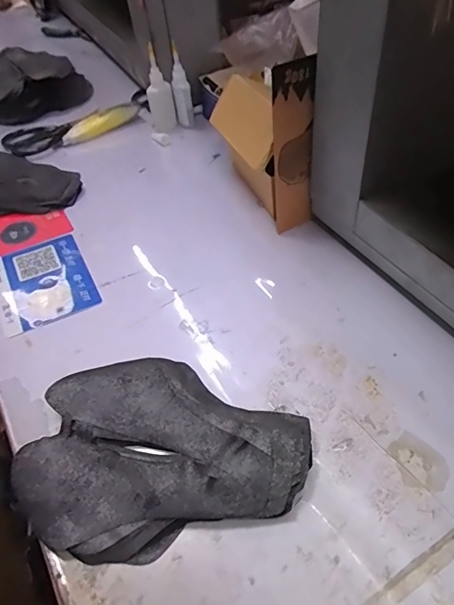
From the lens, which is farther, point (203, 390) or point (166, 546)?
point (203, 390)

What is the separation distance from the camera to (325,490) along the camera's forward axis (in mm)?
387

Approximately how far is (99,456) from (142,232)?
366 mm

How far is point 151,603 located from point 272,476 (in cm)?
14.1

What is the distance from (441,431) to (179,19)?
2.491 feet

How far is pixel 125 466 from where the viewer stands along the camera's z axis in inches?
16.02

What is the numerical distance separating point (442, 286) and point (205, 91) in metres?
0.612

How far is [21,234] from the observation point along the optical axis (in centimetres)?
69.5

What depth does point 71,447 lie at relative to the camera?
430mm

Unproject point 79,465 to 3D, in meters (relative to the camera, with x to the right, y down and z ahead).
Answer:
(-0.138, 0.155, 0.416)

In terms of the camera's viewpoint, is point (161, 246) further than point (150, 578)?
Yes

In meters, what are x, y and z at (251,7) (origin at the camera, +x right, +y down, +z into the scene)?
(0.047, -0.509, 0.820)

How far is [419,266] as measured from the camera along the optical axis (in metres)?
0.485

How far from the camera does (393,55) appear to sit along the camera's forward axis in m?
0.426

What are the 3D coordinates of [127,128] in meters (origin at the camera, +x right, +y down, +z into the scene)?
(-0.184, -0.325, 0.891)

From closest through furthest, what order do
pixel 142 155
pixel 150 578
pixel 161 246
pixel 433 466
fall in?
pixel 150 578
pixel 433 466
pixel 161 246
pixel 142 155

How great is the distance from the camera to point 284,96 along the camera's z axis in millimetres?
523

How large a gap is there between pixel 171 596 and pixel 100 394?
205 millimetres

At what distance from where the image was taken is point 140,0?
76.6cm

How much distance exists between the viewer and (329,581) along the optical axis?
1.106ft

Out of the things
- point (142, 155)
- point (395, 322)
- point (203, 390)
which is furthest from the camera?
point (142, 155)

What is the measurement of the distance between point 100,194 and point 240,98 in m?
0.267

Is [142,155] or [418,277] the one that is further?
[142,155]
